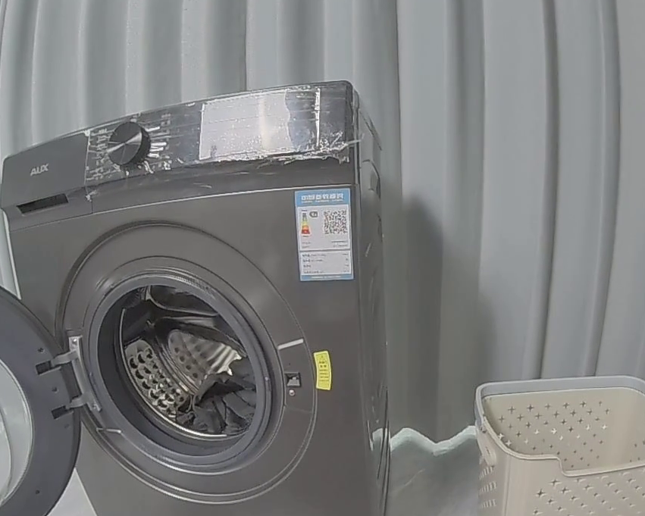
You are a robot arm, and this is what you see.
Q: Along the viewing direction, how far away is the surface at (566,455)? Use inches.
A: 26 in
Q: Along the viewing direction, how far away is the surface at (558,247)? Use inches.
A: 37 in
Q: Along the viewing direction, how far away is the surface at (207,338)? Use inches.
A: 34 in
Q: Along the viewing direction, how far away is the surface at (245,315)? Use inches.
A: 21 in
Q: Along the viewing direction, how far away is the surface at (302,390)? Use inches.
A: 21 in
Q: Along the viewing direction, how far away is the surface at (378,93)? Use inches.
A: 38 in
